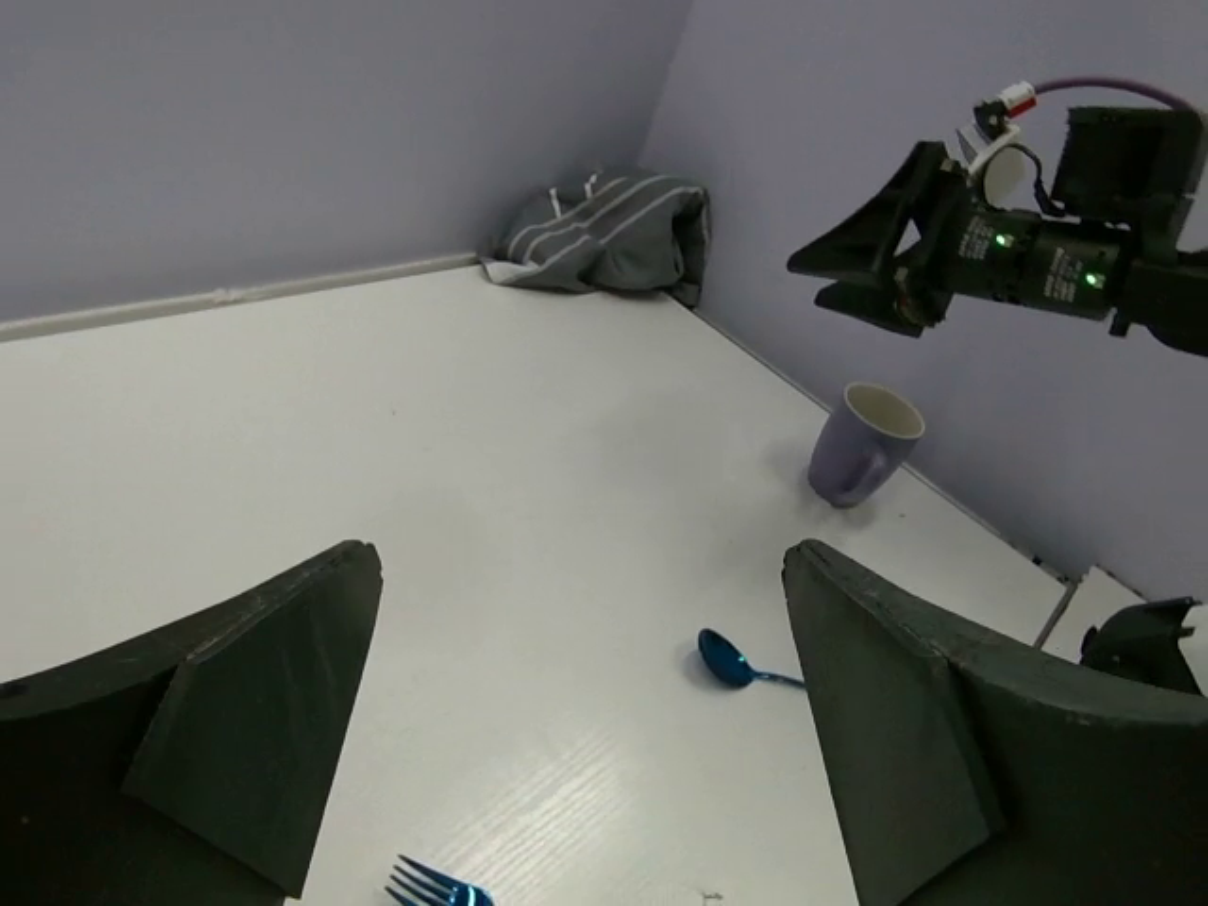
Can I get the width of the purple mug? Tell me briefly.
A grasp on the purple mug requires a jaw opening of about 71 millimetres.

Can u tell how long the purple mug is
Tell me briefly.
In real life, the purple mug is about 121 millimetres long.

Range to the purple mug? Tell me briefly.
The range from the camera to the purple mug is 650 millimetres.

